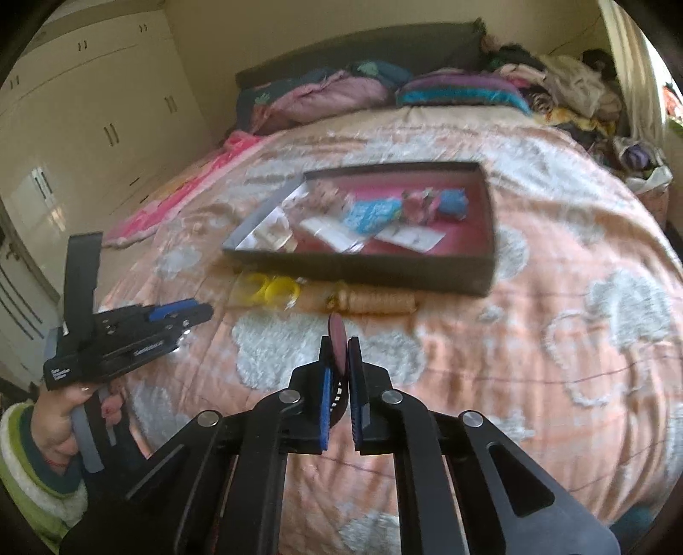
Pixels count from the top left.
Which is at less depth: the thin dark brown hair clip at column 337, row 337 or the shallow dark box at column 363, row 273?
The thin dark brown hair clip.
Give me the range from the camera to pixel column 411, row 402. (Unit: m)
0.069 m.
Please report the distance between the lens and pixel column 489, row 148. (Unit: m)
0.446 m.
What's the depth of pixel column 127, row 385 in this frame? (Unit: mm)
238 mm.
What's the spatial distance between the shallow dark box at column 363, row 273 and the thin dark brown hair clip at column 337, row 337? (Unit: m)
0.130 m.
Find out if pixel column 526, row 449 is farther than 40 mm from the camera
Yes.
